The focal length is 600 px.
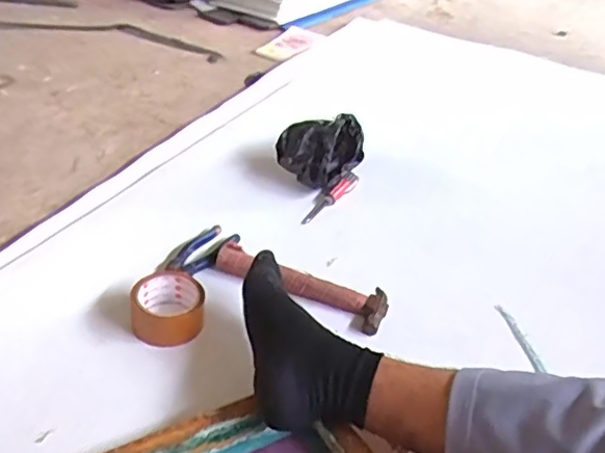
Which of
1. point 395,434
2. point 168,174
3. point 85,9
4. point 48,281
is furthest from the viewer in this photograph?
point 85,9

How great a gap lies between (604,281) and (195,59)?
1145 millimetres

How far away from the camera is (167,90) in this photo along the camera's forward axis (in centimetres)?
152.2

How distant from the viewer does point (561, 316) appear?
129.4cm

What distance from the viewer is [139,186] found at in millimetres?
1030

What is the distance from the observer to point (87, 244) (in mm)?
905

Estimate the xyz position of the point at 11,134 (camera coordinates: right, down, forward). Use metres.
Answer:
(-0.584, -0.185, 1.205)

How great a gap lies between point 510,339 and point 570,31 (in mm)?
1872

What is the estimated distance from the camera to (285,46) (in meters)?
1.72

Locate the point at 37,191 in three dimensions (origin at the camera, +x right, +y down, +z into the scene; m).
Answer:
(-0.466, -0.061, 1.055)

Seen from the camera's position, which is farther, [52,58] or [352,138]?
[52,58]

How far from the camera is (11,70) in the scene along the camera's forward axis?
138.4 cm

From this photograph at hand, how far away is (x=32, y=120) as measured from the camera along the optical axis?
1.26 m

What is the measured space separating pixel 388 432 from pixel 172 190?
58.3 cm

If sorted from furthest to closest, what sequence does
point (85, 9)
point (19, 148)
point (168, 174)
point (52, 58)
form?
point (85, 9) → point (52, 58) → point (19, 148) → point (168, 174)

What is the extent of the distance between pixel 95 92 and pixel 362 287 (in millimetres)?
841

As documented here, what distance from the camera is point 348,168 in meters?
1.11

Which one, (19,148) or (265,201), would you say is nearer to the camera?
(265,201)

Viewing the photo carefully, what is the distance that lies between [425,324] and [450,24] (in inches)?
75.02

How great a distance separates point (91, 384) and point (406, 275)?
48.3cm

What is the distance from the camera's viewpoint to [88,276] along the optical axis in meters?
0.85

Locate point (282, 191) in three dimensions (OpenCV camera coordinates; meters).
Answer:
(-0.037, -0.063, 1.091)

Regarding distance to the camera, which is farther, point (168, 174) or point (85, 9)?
point (85, 9)
